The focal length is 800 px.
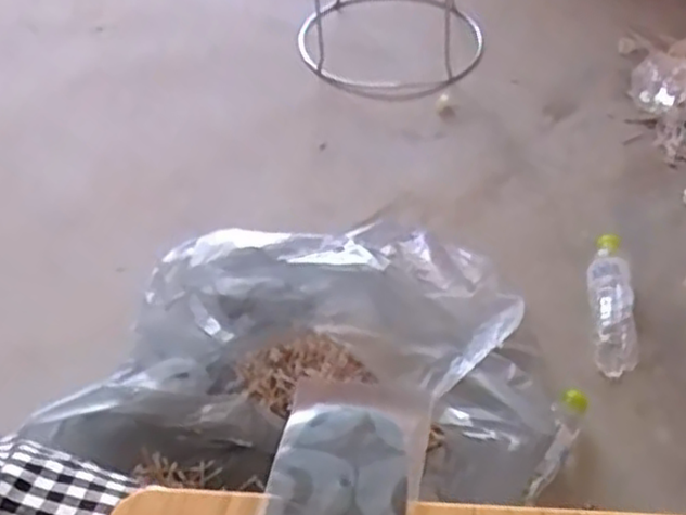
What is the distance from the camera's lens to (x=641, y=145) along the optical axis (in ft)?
4.422

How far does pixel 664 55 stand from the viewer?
1472 mm

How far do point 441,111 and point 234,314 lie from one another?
67.1 centimetres

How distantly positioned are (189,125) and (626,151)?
797 millimetres

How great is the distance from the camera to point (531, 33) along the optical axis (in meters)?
1.708

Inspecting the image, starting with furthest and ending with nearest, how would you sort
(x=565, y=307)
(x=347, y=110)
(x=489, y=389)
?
1. (x=347, y=110)
2. (x=565, y=307)
3. (x=489, y=389)

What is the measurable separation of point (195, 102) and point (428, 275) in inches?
29.99

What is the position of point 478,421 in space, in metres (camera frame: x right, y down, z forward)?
(0.131, 0.158, 0.753)

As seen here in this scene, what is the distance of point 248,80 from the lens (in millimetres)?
1613

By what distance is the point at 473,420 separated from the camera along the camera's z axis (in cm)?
75.6

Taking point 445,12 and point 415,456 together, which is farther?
point 445,12

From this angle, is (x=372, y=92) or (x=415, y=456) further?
(x=372, y=92)

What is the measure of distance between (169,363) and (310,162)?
1.791ft

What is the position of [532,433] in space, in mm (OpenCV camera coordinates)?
(187, 173, 762)

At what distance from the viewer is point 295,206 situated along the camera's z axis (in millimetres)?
1361

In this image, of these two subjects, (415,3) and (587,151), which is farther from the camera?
(415,3)

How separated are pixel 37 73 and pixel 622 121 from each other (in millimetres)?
1160

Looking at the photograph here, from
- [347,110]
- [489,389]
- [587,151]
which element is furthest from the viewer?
[347,110]

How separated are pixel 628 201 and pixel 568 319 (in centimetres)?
26.1

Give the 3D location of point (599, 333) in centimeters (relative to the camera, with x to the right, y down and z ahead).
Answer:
(34.0, 9.9, 101.9)

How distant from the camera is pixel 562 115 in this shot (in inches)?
55.95

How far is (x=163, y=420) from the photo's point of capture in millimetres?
919

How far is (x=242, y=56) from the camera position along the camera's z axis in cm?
167.6
